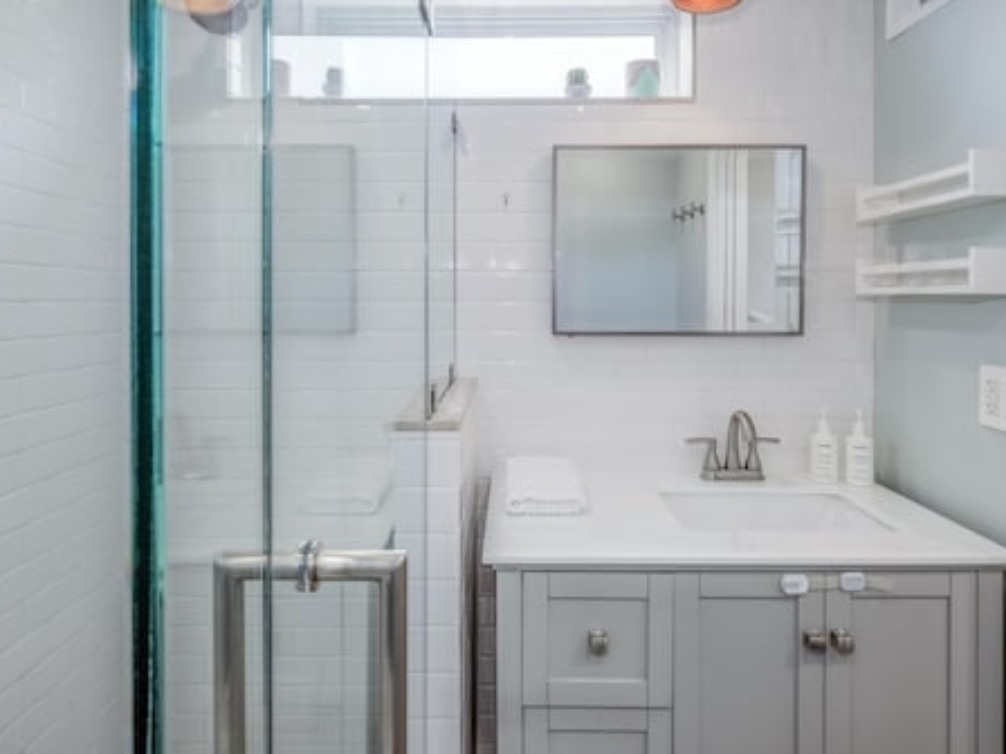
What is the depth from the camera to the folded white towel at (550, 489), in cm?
168.2
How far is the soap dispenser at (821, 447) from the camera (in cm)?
197.4
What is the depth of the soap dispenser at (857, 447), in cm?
194.8
